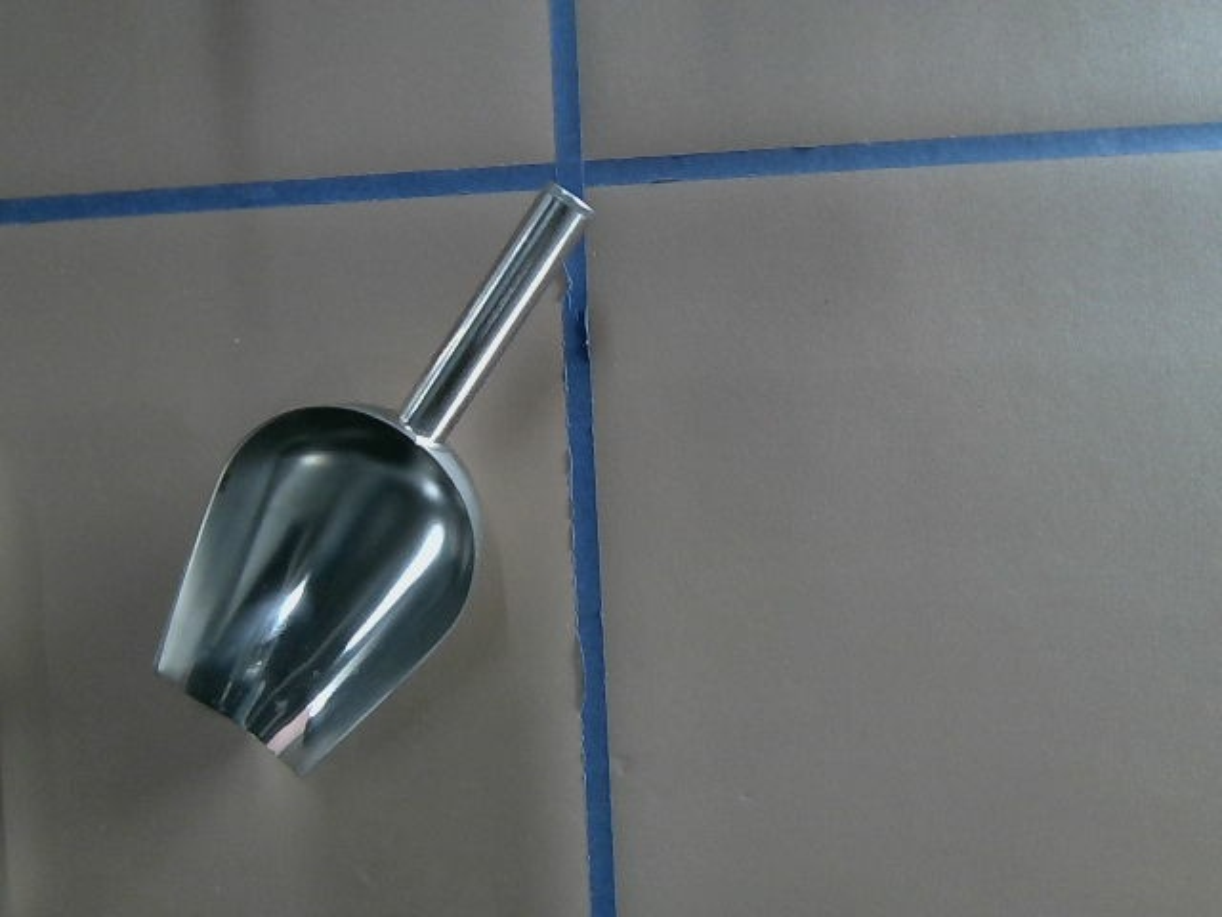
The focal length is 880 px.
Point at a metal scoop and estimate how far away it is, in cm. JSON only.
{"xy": [325, 572], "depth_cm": 31.3}
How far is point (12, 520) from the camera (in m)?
0.354
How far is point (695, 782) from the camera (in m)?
0.344
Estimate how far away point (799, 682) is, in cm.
34.2
